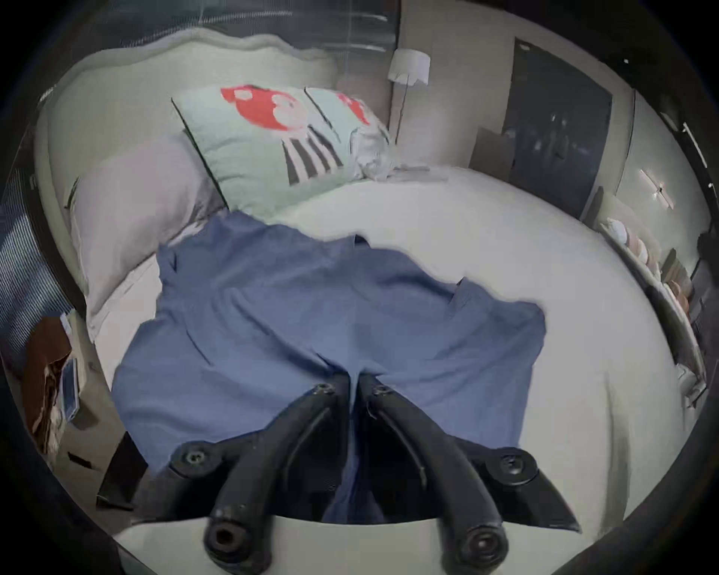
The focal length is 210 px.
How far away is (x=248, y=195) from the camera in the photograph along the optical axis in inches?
13.15

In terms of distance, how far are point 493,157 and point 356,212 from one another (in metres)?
1.823

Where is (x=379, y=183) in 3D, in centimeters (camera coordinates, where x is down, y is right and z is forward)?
(-29.8, 5.6, 56.5)

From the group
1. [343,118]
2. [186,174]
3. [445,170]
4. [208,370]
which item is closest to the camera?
[208,370]

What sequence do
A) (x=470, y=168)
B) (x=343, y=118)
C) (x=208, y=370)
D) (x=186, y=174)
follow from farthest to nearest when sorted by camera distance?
(x=470, y=168) → (x=343, y=118) → (x=186, y=174) → (x=208, y=370)

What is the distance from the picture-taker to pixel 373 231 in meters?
0.361

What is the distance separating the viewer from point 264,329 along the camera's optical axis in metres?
0.173

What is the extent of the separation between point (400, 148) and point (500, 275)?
264.6cm

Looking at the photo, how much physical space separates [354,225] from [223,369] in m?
0.310

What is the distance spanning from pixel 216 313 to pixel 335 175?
42.2 cm

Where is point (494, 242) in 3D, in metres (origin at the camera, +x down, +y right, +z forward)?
(-0.092, 0.279, 0.380)

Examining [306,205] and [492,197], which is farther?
[492,197]

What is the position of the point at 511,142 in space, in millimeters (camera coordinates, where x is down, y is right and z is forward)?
(-1278, 1341, 1276)

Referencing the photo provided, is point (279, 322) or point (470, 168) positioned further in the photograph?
point (470, 168)

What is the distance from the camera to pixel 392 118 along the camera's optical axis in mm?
2070

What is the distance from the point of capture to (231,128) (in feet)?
0.956

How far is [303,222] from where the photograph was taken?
369 mm

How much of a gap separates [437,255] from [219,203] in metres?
0.449

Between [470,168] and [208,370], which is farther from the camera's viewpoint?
[470,168]

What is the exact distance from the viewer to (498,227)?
44.3cm

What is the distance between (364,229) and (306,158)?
21.6cm

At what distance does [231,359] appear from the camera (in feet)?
0.494

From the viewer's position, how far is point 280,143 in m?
0.355
